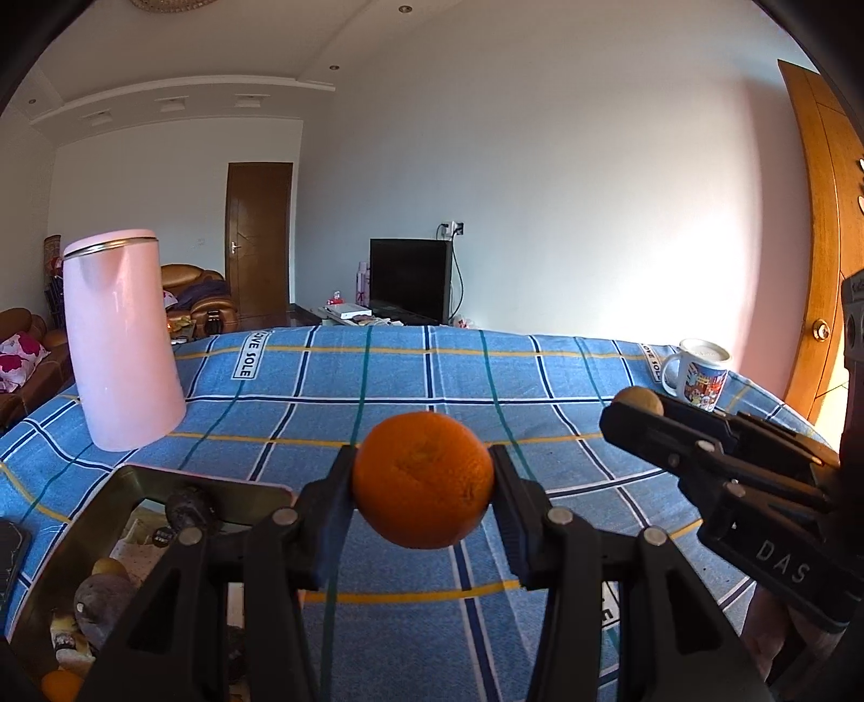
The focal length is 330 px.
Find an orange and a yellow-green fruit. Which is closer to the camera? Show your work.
Orange: at (421, 478), depth ≈ 8.9 cm
Yellow-green fruit: at (640, 398), depth ≈ 12.0 cm
Compare the depths: 8.9 < 12.0
Closer to the camera: orange
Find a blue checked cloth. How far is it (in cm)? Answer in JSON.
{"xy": [424, 625], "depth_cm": 13.6}
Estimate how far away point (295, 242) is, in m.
3.94
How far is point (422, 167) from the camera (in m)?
1.80
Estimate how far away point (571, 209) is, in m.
1.16
